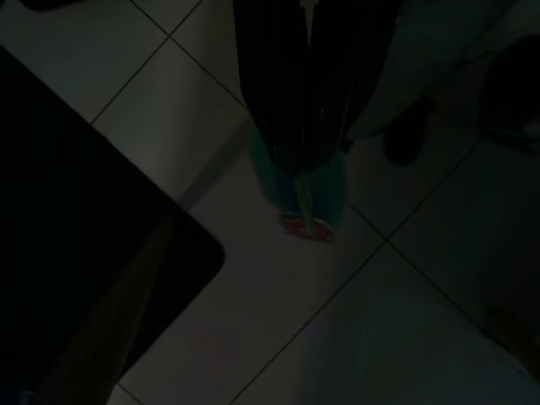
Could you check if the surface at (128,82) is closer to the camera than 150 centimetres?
yes
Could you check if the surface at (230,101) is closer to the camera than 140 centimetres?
yes
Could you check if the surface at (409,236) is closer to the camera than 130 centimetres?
yes
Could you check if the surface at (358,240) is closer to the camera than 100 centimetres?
yes
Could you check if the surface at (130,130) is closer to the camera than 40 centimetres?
no
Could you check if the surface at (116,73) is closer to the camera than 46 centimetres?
no
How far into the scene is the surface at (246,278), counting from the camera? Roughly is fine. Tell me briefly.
71 centimetres from the camera.
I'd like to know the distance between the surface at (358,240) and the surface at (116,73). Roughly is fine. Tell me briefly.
~59 centimetres
